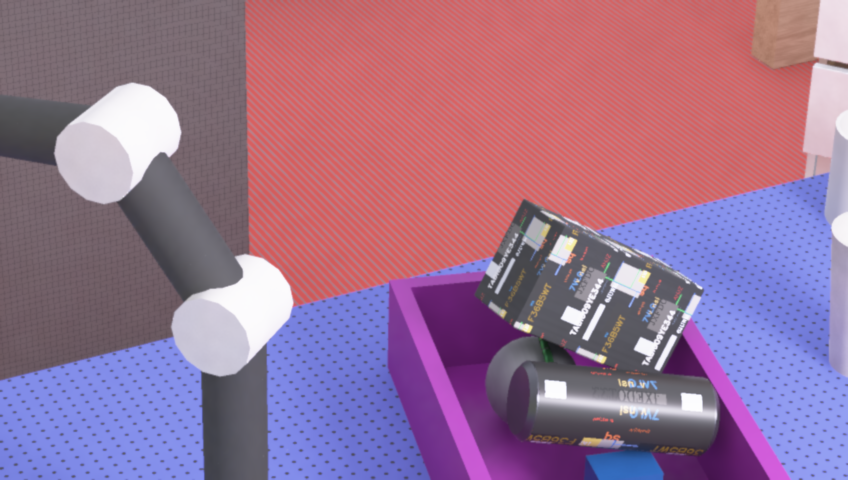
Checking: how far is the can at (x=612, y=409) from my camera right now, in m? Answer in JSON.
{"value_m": 1.47}
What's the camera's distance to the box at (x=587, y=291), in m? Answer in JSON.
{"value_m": 1.52}
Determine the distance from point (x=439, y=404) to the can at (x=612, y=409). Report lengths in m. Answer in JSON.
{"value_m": 0.12}
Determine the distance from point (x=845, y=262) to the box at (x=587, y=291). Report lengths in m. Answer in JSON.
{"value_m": 0.22}
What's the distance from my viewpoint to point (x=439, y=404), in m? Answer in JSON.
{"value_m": 1.50}
